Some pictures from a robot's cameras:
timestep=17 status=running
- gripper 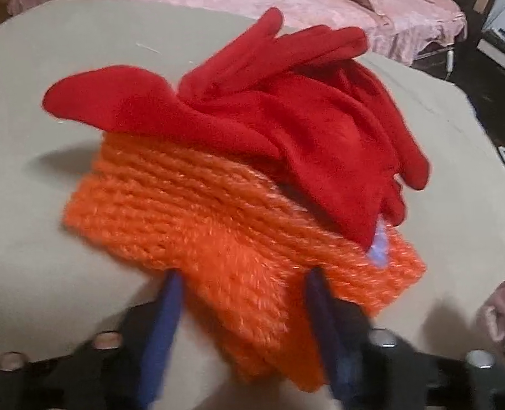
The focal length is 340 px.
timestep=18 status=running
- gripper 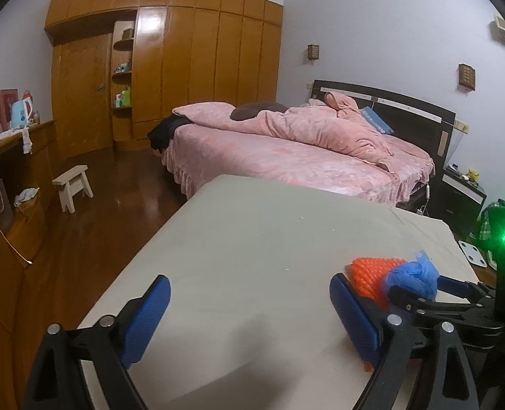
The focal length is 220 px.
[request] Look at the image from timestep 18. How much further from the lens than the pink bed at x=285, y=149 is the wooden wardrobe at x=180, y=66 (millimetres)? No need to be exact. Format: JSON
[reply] {"result_mm": 1398}
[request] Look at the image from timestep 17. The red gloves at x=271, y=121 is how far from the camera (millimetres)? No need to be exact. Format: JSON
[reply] {"result_mm": 128}
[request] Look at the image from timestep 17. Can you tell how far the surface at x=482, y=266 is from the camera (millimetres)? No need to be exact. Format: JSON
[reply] {"result_mm": 180}
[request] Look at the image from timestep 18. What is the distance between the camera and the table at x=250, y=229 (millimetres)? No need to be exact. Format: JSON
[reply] {"result_mm": 305}
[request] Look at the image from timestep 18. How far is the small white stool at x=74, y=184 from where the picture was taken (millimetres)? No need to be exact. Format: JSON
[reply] {"result_mm": 1162}
